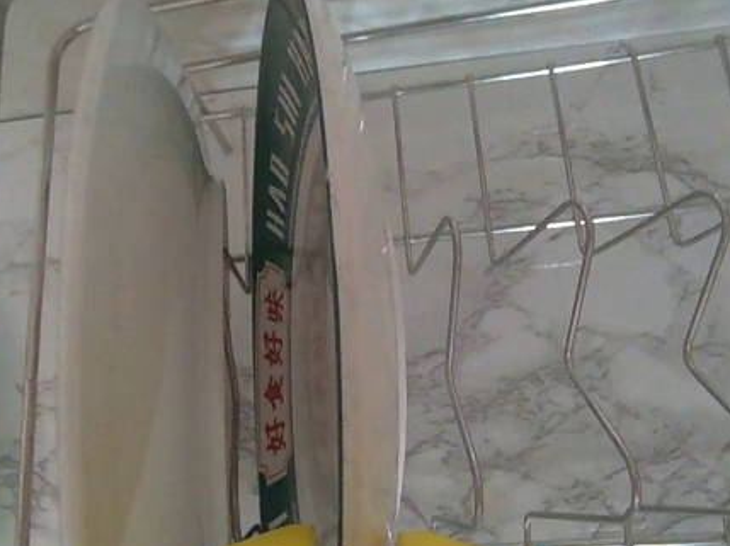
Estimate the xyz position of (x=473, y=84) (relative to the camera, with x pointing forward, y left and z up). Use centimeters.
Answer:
(28.5, -4.6, 7.9)

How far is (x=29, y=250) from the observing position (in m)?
0.300

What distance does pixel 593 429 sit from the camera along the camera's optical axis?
242mm

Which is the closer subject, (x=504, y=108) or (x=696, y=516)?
(x=696, y=516)

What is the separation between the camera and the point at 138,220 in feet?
0.345

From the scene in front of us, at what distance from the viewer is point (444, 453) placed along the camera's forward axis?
24.8cm

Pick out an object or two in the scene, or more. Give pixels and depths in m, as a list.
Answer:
- paler plate (133, 332): 0.099 m
- white emblem plate (363, 332): 0.087 m

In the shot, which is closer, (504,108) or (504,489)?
(504,489)

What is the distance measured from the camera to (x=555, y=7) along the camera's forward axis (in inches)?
10.05

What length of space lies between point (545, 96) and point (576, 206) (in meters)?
0.050

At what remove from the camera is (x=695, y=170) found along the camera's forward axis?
261 millimetres

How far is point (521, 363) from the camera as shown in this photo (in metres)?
0.253

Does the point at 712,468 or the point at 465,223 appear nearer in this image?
the point at 712,468

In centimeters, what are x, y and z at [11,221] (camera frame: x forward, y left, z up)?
(30.6, 16.3, 2.3)

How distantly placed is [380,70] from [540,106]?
6.9 centimetres

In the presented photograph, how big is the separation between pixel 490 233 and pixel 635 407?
84 mm

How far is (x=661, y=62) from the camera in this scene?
275 millimetres

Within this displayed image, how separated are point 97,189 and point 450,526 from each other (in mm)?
192
